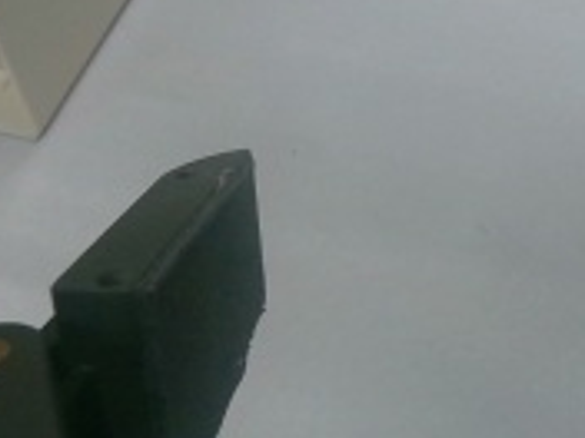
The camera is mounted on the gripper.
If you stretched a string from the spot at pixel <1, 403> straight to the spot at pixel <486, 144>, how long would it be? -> about 16.9cm
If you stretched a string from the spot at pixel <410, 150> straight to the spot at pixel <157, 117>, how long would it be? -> about 7.7cm
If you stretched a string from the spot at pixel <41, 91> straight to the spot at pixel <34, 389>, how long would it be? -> about 17.3cm
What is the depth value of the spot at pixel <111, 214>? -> about 21.6cm
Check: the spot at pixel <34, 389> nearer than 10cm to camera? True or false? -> true
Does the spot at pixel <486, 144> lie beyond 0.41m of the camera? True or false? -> false
